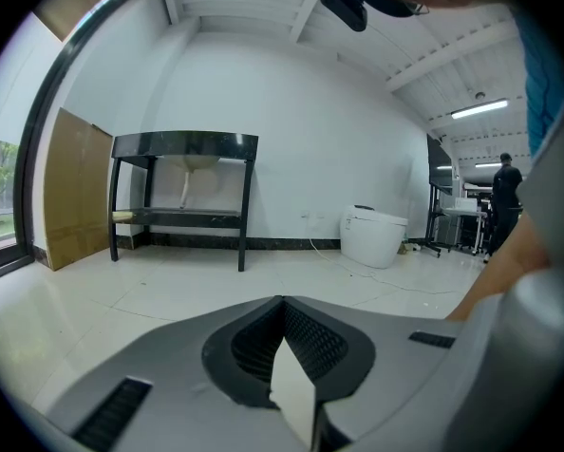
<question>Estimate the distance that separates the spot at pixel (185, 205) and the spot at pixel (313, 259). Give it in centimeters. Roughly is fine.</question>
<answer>Straight line: 131 cm.</answer>
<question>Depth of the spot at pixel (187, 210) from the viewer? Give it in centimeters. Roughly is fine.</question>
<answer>Looks like 106 cm.</answer>
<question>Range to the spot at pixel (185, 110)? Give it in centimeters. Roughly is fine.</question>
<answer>About 104 cm.</answer>
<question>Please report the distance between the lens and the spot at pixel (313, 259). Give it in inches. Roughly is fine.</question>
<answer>That's 50 in.</answer>
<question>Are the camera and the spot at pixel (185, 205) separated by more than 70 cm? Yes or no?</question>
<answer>yes</answer>
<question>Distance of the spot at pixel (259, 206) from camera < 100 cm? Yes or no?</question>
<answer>no</answer>
